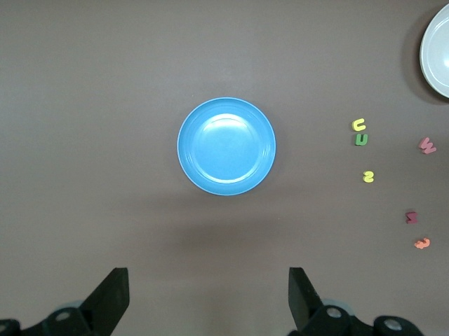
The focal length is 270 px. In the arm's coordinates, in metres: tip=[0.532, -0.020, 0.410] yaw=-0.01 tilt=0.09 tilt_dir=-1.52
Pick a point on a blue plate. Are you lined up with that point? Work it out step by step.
Blue plate: at (226, 145)
Where the gripper would land: (220, 167)
Offset right in the image ≈ 0.012 m
Offset up in the image ≈ 0.045 m
Image right, in the arm's axes = (cos(yaw), sin(yaw)) = (cos(-0.01), sin(-0.01)) = (1.000, -0.010)
Image up, in the arm's axes = (-sin(yaw), cos(yaw)) = (0.010, 1.000)
Move = offset right × image right + offset up × image up = 0.012 × (1.000, -0.010) + 0.045 × (0.010, 1.000) = (0.012, 0.045) m
New position = tip + move = (0.532, -0.020) + (0.012, 0.045) = (0.544, 0.025) m
Distance to move = √(0.012² + 0.045²) = 0.047 m
Lined up (within 0.02 m)? 0.047 ≥ 0.02, so no
